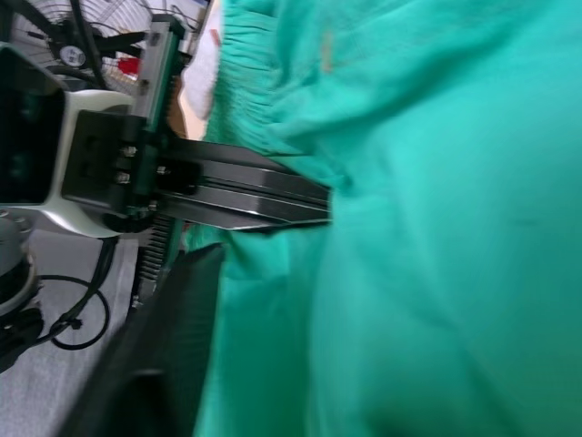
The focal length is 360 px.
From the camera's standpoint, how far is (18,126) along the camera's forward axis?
103mm

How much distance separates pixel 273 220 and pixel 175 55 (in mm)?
75

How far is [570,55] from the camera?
8.3 cm

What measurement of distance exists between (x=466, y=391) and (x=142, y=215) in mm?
117

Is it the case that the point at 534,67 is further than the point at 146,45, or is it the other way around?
the point at 146,45

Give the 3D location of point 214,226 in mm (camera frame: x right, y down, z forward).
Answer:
(-28, 3, 131)

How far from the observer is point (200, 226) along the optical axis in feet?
0.464

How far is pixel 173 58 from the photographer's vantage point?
135mm

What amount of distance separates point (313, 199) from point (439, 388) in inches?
2.59

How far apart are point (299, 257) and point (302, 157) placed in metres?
0.035

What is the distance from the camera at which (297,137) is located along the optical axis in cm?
11.7

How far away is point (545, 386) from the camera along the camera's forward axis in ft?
0.264

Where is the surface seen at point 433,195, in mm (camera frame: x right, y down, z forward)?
(40, -6, 98)

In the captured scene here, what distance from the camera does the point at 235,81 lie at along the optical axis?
144mm

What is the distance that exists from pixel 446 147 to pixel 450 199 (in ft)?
0.048

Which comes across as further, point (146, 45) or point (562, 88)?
point (146, 45)

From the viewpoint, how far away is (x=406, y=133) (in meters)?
0.100

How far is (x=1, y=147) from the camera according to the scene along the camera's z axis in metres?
0.100

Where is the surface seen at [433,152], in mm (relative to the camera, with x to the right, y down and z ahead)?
(40, -18, 99)

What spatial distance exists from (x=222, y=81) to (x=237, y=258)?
0.074 m

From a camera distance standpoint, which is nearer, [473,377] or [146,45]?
[473,377]
